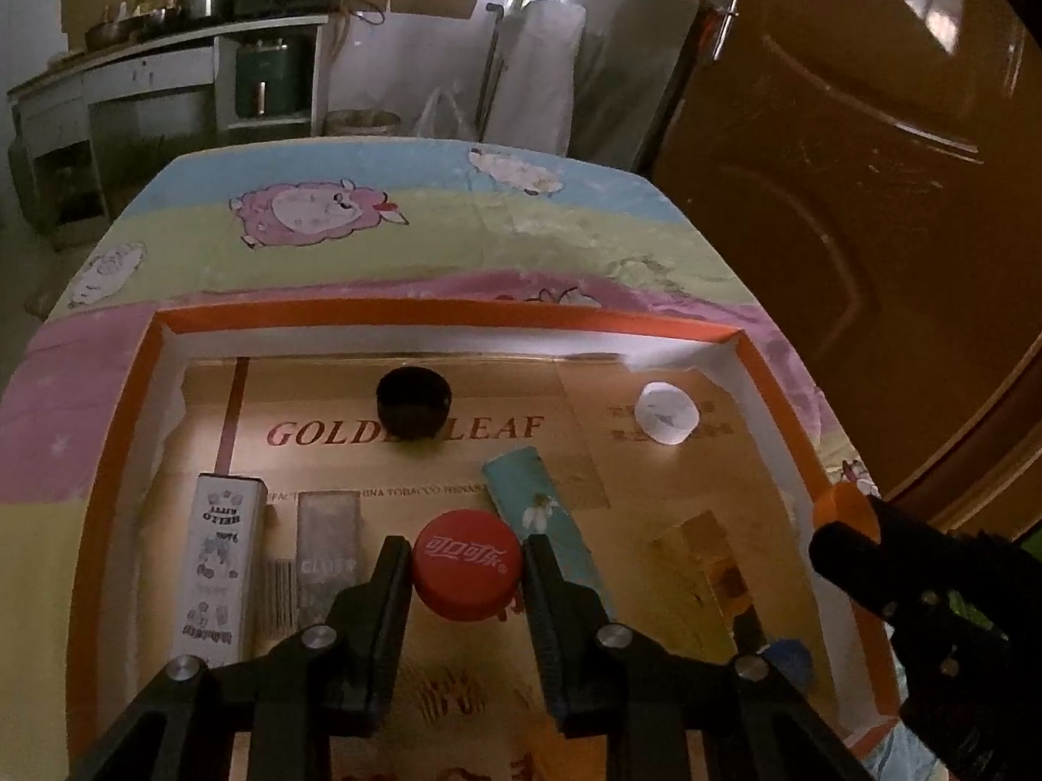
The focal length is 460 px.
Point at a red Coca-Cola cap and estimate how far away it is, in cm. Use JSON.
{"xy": [467, 563], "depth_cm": 11.5}
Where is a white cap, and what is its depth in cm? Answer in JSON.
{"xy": [667, 415], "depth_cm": 19.7}
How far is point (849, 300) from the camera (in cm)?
43.8
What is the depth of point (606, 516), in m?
0.172
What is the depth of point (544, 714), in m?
0.126
